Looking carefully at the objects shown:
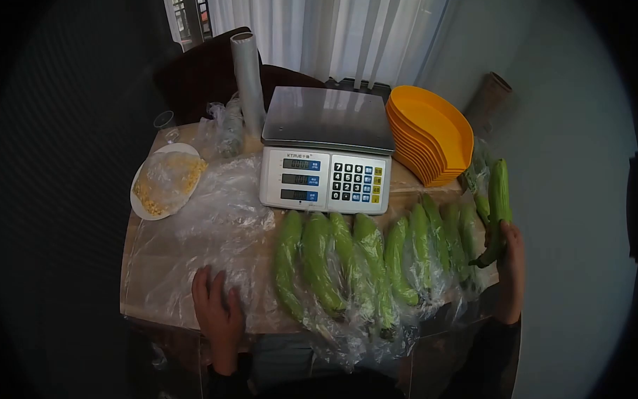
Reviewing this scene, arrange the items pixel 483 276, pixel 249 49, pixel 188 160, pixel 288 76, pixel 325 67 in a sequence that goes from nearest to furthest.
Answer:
pixel 249 49 → pixel 483 276 → pixel 188 160 → pixel 288 76 → pixel 325 67

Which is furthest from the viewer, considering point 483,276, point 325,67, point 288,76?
point 325,67

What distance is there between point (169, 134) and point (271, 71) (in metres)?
1.184

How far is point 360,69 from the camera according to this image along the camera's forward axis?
1.723 metres

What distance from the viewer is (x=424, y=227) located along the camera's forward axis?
44.1cm

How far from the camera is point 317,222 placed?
16.55 inches

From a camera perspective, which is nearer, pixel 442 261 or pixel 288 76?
pixel 442 261

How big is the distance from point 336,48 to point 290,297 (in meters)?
1.939

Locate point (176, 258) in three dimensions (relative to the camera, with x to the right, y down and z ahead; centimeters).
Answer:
(-32.5, 13.2, 39.9)

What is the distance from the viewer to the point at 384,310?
35.8cm

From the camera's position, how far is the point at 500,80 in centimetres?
111.9

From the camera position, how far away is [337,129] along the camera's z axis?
1.936m

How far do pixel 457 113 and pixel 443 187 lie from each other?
231mm

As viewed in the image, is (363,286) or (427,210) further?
(427,210)

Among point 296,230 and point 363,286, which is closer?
point 363,286

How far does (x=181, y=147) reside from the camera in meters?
0.518

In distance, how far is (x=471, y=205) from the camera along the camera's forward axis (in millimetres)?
477

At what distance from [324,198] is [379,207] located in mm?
124

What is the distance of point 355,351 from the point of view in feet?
1.058

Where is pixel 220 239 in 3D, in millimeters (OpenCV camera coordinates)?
(-216, 86, 433)

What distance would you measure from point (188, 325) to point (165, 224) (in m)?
0.247

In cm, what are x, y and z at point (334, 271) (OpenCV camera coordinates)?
(3.0, 13.6, 39.4)

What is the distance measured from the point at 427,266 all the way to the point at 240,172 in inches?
18.44
